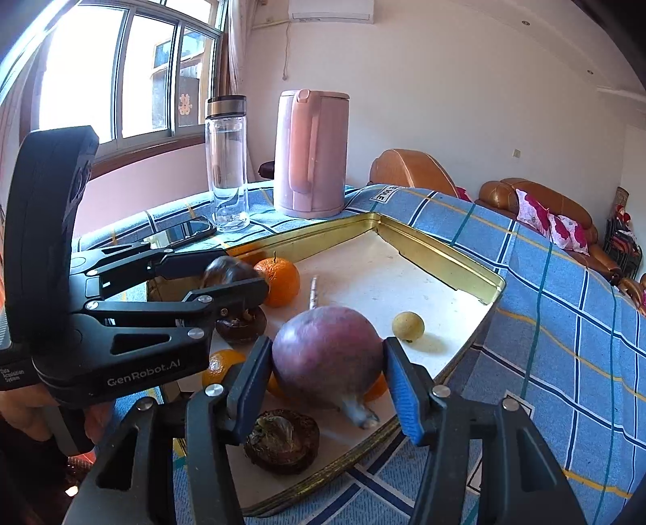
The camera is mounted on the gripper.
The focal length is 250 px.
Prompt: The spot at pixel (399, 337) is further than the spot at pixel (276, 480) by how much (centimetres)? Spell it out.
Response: Ten centimetres

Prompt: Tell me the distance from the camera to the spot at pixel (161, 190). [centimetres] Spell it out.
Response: One hundred twenty centimetres

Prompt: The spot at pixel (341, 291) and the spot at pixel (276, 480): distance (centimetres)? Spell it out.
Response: Eighteen centimetres

